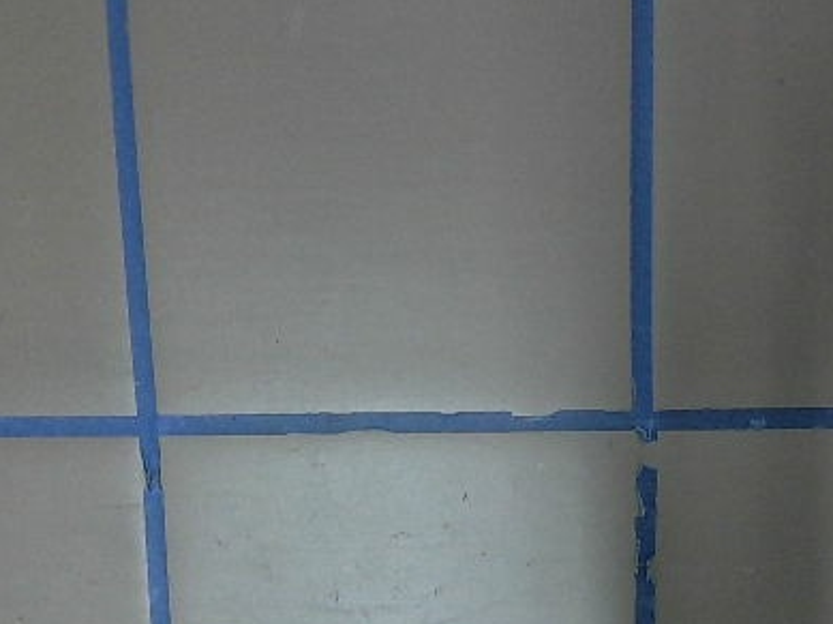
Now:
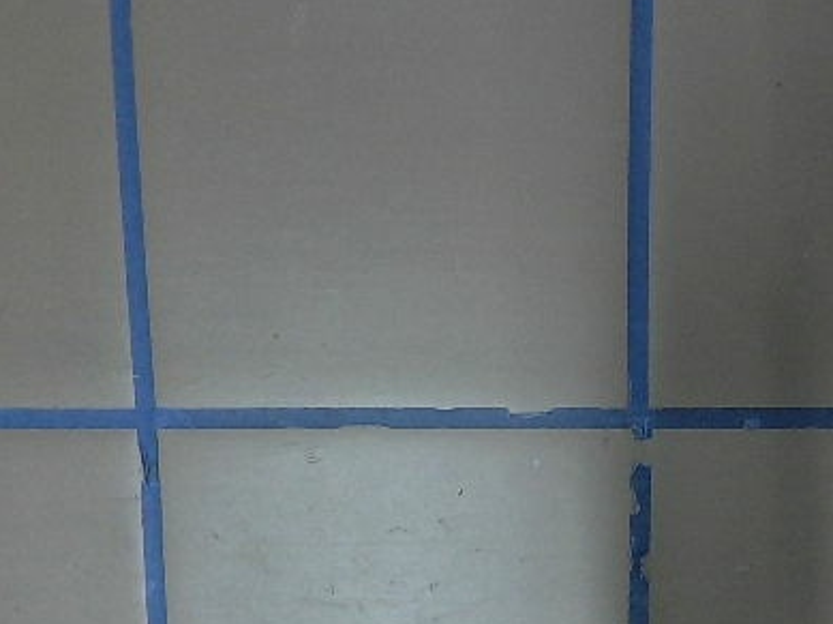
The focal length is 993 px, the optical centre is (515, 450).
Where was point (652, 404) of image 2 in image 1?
[656, 406]
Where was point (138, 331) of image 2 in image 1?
[138, 337]
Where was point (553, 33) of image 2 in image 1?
[554, 33]
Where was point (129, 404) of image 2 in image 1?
[131, 411]
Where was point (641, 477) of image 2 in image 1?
[646, 479]
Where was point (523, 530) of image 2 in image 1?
[528, 534]
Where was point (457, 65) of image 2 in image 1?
[457, 66]
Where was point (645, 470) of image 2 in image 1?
[650, 473]
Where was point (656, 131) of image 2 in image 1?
[658, 131]
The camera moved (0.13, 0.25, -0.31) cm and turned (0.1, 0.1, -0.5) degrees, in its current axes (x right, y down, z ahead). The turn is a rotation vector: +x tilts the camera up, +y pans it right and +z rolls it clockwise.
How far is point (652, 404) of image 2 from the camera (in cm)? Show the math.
In image 1: (656, 406)
Lens distortion: small
Corrected for the turn = (656, 406) rotated by (-0.1, -0.1, 0.5) degrees = (655, 409)
Shift in y = 409 - 404 = 5 px, too small to triangulate
Depth by eye ≈ 46.9 cm
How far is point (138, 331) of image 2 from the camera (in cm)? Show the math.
In image 1: (138, 337)
Lens distortion: small
Corrected for the turn = (138, 337) rotated by (-0.1, -0.1, 0.5) degrees = (137, 335)
Shift in y = 335 - 331 = 4 px, too small to triangulate
Depth by eye ≈ 47.4 cm
